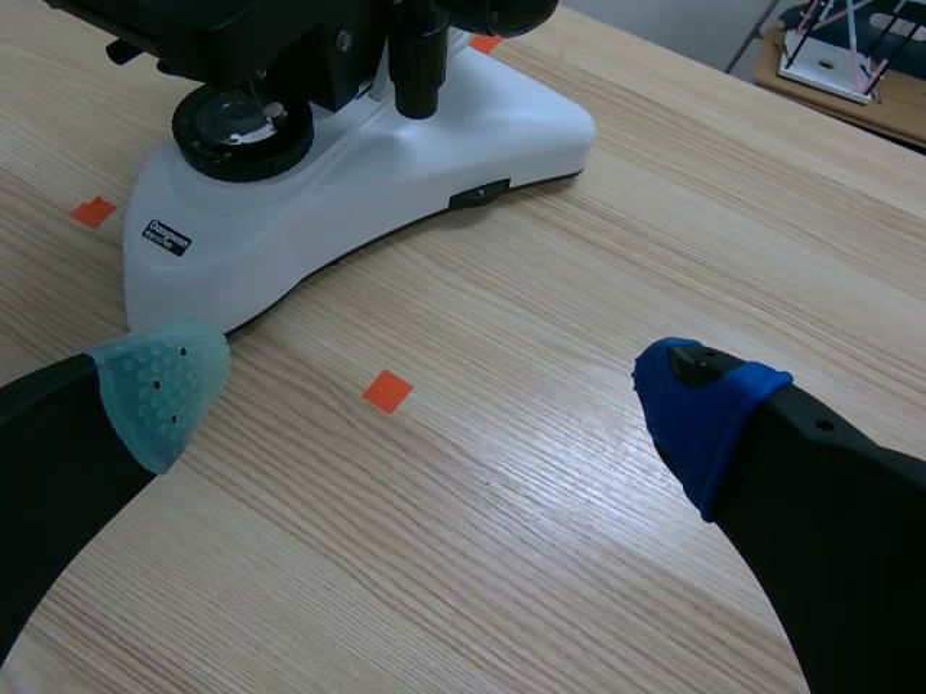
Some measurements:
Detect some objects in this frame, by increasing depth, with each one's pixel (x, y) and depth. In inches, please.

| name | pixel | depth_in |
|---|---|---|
| white and black microscope | [314, 132] | 11.2 |
| orange tape square | [388, 391] | 11.8 |
| orange tape square | [91, 213] | 13.2 |
| orange tape square | [485, 44] | 17.8 |
| white metal stand | [831, 68] | 38.4 |

